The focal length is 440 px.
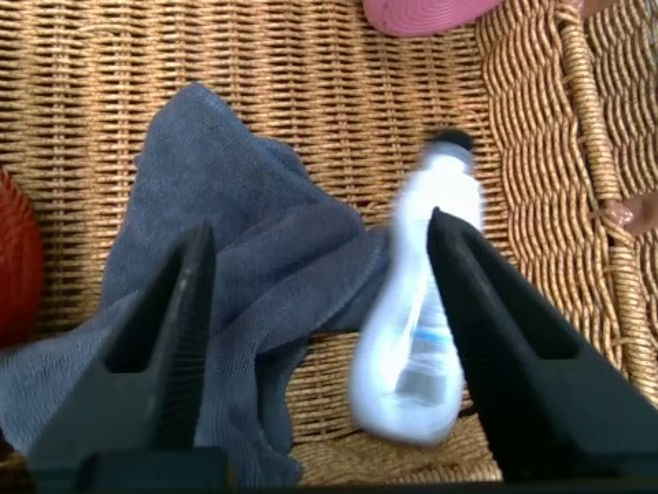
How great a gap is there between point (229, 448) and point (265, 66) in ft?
0.622

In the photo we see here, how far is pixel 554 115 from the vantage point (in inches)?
9.20

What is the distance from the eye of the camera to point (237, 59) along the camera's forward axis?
233 millimetres

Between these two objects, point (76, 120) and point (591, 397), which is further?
point (76, 120)

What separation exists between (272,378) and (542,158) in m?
0.178

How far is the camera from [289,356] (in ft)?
0.593

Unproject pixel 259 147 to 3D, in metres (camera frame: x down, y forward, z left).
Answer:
(-0.047, 0.208, 0.033)

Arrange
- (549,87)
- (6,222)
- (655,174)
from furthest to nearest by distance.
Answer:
(655,174), (549,87), (6,222)

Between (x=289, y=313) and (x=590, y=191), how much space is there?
6.05 inches

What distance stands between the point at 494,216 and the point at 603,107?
11.4 cm

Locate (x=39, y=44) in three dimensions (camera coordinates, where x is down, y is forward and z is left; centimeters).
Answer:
(-10.0, 20.3, 14.2)

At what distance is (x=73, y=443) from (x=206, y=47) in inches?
8.51

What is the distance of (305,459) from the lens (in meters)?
0.194

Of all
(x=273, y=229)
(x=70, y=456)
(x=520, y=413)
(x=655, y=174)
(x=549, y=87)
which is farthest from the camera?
(x=655, y=174)

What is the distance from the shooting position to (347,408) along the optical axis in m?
0.212

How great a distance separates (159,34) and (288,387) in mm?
190

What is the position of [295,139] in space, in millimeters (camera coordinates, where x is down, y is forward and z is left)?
(-57, 234, 18)

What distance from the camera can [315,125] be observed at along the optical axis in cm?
24.0

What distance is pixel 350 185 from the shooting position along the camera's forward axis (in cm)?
23.8

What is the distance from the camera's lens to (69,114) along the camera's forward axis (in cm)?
20.2

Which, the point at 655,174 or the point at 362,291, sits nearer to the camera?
the point at 362,291

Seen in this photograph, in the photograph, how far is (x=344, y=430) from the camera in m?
0.210

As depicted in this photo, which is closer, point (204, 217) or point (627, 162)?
point (204, 217)
